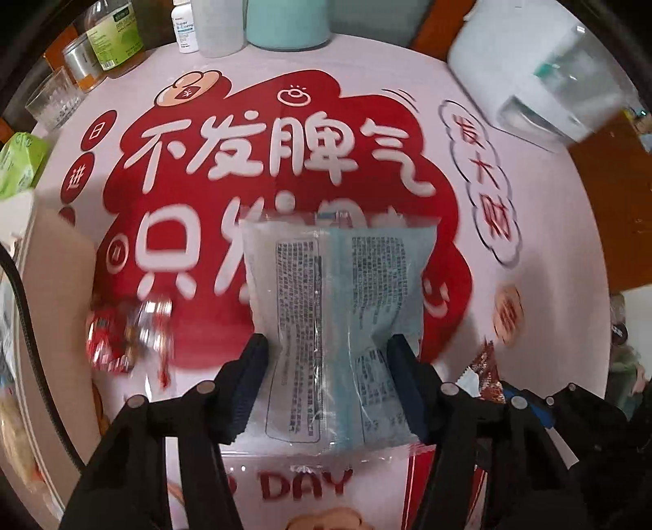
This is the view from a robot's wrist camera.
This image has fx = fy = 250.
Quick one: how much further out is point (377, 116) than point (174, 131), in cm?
Approximately 3.4cm
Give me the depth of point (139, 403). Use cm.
Approximately 6.1cm
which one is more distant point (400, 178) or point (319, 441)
Point (400, 178)
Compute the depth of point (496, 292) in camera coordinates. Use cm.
Approximately 18.7cm
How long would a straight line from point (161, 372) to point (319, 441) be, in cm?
Approximately 11.7cm
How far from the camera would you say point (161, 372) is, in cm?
Approximately 13.5cm
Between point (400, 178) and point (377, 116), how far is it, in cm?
Approximately 7.7cm
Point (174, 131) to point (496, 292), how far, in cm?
Approximately 32.8cm
